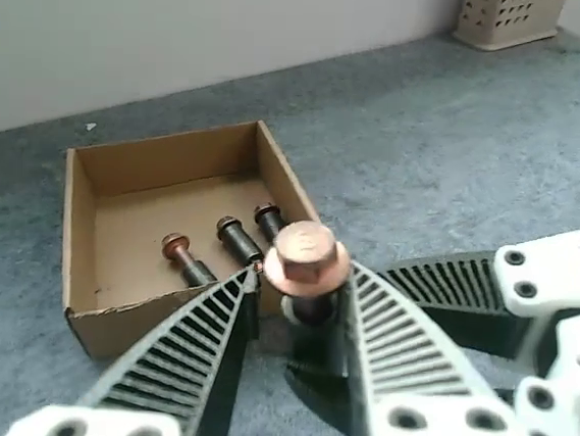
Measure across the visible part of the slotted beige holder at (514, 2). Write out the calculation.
Real size ≈ 12.1 cm
Edges: (462, 7), (562, 7)
Size in pixels = 562 − 462 = 100 px
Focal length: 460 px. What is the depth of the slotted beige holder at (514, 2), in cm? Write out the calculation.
Depth = focal length × real size / size in pixels = 460 × 12.1 / 100 = 55.7 cm
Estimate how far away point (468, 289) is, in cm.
13.0
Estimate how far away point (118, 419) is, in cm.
7.4
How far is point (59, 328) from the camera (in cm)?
28.6
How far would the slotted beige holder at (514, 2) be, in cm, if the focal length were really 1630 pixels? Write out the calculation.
Depth = focal length × real size / size in pixels = 1630 × 12.1 / 100 = 197.2 cm
